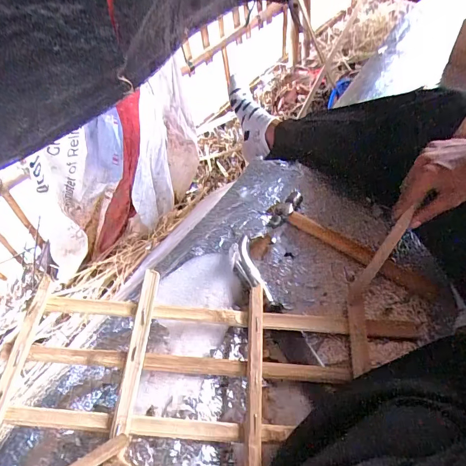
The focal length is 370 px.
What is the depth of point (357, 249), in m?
0.577
